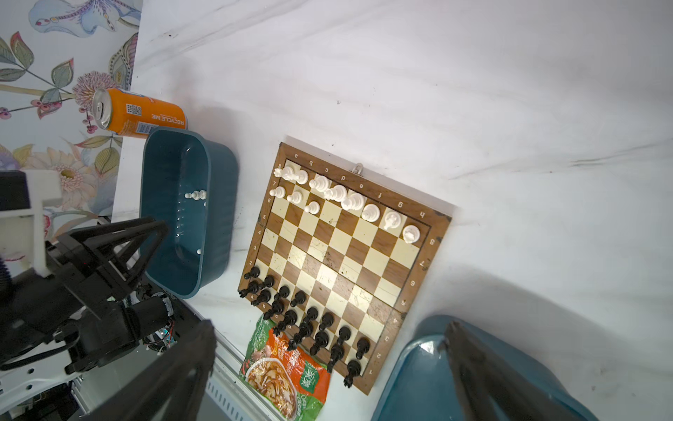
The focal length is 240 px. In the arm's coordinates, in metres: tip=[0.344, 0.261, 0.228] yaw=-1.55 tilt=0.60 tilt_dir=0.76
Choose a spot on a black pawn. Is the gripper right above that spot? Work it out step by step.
Black pawn: pixel (353, 366)
Where the gripper would land: (397, 239)
Gap right in the picture ~ -0.053 m
Gap up in the picture ~ -0.156 m
Picture right, in the arm's axes = (cos(yaw), sin(yaw)) = (cos(-1.55), sin(-1.55)) = (0.021, -1.000)
Picture up, in the arm's axes = (-sin(yaw), cos(yaw)) = (1.000, 0.021)
Move = gap right * picture right + gap up * picture up = -0.053 * (0.021, -1.000) + (-0.156) * (1.000, 0.021) = (-0.157, 0.050) m
Target = tip + move = (0.344, 0.261) + (-0.157, 0.050) = (0.187, 0.311) m
Length of the move = sqrt((-0.157)**2 + 0.050**2) = 0.165 m
Lined up (within 0.02 m)? 0.165 >= 0.02, so no
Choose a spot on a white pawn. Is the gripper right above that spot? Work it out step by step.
White pawn: pixel (277, 192)
Where the gripper would land: (397, 239)
Gap right in the picture ~ -0.161 m
Gap up in the picture ~ 0.051 m
Picture right, in the arm's axes = (cos(yaw), sin(yaw)) = (cos(-1.55), sin(-1.55)) = (0.021, -1.000)
Picture up, in the arm's axes = (-sin(yaw), cos(yaw)) = (1.000, 0.021)
Move = gap right * picture right + gap up * picture up = -0.161 * (0.021, -1.000) + 0.051 * (1.000, 0.021) = (0.048, 0.162) m
Target = tip + move = (0.344, 0.261) + (0.048, 0.162) = (0.392, 0.423) m
Length of the move = sqrt(0.048**2 + 0.162**2) = 0.169 m
Lined up (within 0.02 m)? 0.169 >= 0.02, so no
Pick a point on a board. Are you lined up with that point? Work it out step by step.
Board: pixel (333, 255)
Where the gripper would land: (397, 239)
Gap right in the picture ~ -0.084 m
Gap up in the picture ~ -0.026 m
Picture right, in the arm's axes = (cos(yaw), sin(yaw)) = (cos(-1.55), sin(-1.55)) = (0.021, -1.000)
Picture up, in the arm's axes = (-sin(yaw), cos(yaw)) = (1.000, 0.021)
Move = gap right * picture right + gap up * picture up = -0.084 * (0.021, -1.000) + (-0.026) * (1.000, 0.021) = (-0.028, 0.083) m
Target = tip + move = (0.344, 0.261) + (-0.028, 0.083) = (0.316, 0.344) m
Length of the move = sqrt((-0.028)**2 + 0.083**2) = 0.088 m
Lined up (within 0.02 m)? 0.088 >= 0.02, so no
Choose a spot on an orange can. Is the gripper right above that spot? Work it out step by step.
Orange can: pixel (127, 113)
Where the gripper would land: (397, 239)
Gap right in the picture ~ -0.379 m
Gap up in the picture ~ 0.161 m
Picture right, in the arm's axes = (cos(yaw), sin(yaw)) = (cos(-1.55), sin(-1.55)) = (0.021, -1.000)
Picture up, in the arm's axes = (-sin(yaw), cos(yaw)) = (1.000, 0.021)
Move = gap right * picture right + gap up * picture up = -0.379 * (0.021, -1.000) + 0.161 * (1.000, 0.021) = (0.153, 0.382) m
Target = tip + move = (0.344, 0.261) + (0.153, 0.382) = (0.497, 0.643) m
Length of the move = sqrt(0.153**2 + 0.382**2) = 0.412 m
Lined up (within 0.02 m)? 0.412 >= 0.02, so no
